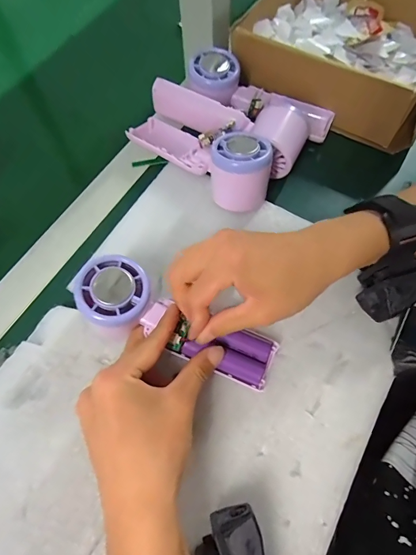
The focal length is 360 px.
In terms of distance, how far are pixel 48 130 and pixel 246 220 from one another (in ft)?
2.018

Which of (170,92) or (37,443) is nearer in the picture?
(37,443)

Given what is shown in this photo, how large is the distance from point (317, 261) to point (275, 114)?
18.1 centimetres

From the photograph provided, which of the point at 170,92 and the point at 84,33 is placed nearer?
the point at 170,92

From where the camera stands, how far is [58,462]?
27.0 centimetres

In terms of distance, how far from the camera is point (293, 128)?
35.9 centimetres

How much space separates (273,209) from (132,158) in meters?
0.170

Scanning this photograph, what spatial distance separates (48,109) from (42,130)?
45 millimetres

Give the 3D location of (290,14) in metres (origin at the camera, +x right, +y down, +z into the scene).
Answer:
(0.105, -0.333, 0.456)

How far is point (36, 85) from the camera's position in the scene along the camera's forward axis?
2.321 ft

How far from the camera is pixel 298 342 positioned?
1.007 ft

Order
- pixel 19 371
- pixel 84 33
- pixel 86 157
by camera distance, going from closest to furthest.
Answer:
pixel 19 371 → pixel 84 33 → pixel 86 157

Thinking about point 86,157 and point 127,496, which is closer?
point 127,496

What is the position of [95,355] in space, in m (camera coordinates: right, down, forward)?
(-0.095, 0.066, 0.305)

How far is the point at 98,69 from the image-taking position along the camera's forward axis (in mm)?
688

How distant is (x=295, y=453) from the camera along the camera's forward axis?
0.271m

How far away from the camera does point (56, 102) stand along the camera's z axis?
28.80 inches

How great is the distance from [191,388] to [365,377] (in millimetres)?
145

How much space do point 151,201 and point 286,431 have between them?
25.1cm

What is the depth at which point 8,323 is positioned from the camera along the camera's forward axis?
1.096ft

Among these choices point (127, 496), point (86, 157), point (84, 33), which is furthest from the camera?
point (86, 157)

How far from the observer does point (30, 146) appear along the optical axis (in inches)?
30.44

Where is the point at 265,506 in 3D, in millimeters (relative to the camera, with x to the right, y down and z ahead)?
(41, 163, 257)
